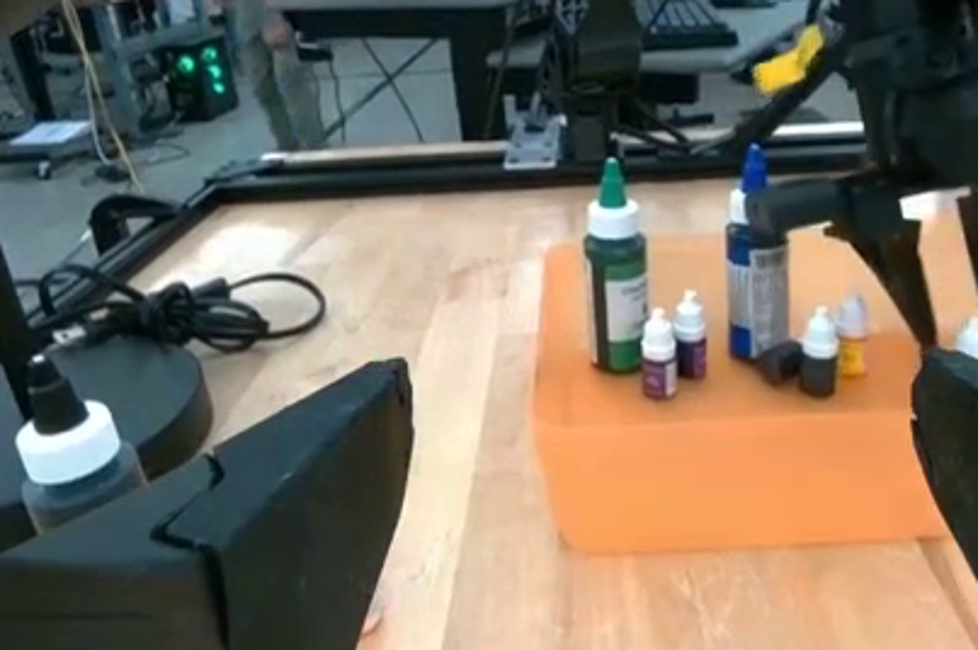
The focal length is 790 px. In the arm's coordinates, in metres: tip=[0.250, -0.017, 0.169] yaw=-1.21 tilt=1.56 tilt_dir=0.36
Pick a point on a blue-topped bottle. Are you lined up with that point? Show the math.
Blue-topped bottle: at (753, 284)
Where the gripper would land if lowered vertically: below the picture
Offset right in the picture ≈ 0.071 m
Offset up in the picture ≈ 0.281 m
Picture right, in the arm's axes = (cos(yaw), sin(yaw)) = (cos(-1.21), sin(-1.21)) = (0.353, -0.936)
Picture up, in the arm's axes = (-sin(yaw), cos(yaw)) = (0.936, 0.353)
Move = offset right × picture right + offset up × picture up = 0.071 × (0.353, -0.936) + 0.281 × (0.936, 0.353) = (0.288, 0.033) m
Goal = tip + move = (0.250, -0.017) + (0.288, 0.033) = (0.538, 0.016) m
Length of the move = √(0.288² + 0.033²) = 0.290 m
Lined up (within 0.02 m)? 0.290 ≥ 0.02, so no
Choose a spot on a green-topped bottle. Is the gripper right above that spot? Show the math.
Green-topped bottle: at (610, 284)
Where the gripper would land if lowered vertically: below the picture
Offset right in the picture ≈ -0.004 m
Offset up in the picture ≈ 0.282 m
Picture right, in the arm's axes = (cos(yaw), sin(yaw)) = (cos(-1.21), sin(-1.21)) = (0.353, -0.936)
Picture up, in the arm's axes = (-sin(yaw), cos(yaw)) = (0.936, 0.353)
Move = offset right × picture right + offset up × picture up = -0.004 × (0.353, -0.936) + 0.282 × (0.936, 0.353) = (0.263, 0.103) m
Goal = tip + move = (0.250, -0.017) + (0.263, 0.103) = (0.513, 0.086) m
Length of the move = √(0.263² + 0.103²) = 0.282 m
Lined up (within 0.02 m)? 0.282 ≥ 0.02, so no
